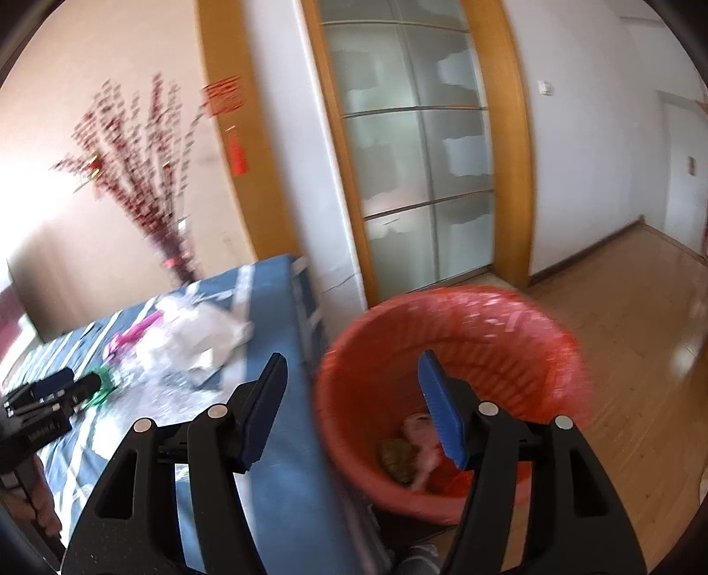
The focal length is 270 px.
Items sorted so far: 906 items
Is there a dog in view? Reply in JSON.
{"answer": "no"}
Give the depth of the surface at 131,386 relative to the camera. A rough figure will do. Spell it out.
twenty-seven centimetres
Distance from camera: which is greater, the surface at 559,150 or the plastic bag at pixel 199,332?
the surface at 559,150
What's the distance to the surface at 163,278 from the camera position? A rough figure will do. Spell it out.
eighty-seven centimetres
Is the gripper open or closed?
The gripper is open.
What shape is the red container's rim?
The red container's rim is round.
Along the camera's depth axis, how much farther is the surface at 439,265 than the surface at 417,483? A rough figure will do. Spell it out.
one hundred twenty-nine centimetres
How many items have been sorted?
906 items
